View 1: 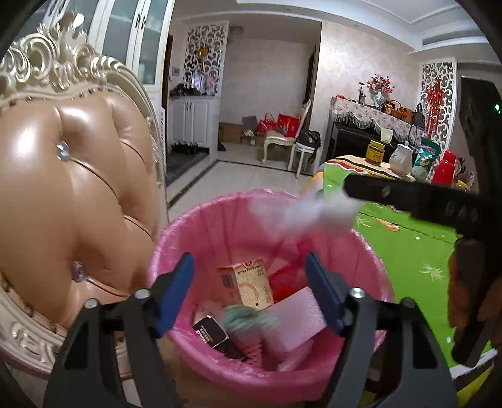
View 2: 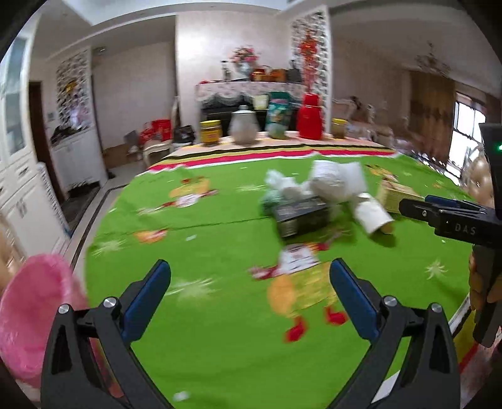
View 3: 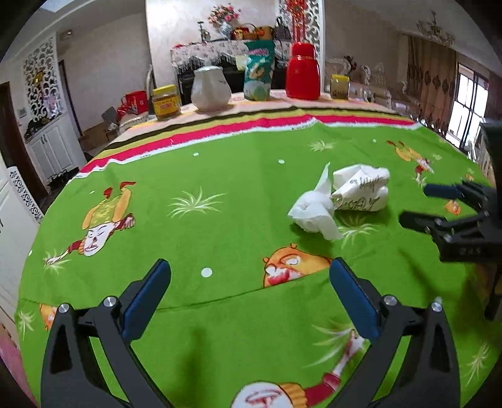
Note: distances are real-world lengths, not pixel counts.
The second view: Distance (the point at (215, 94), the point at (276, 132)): 1.75 meters
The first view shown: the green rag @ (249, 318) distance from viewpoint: 0.18 meters
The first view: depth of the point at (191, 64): 2.58 meters
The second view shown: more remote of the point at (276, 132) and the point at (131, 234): the point at (276, 132)
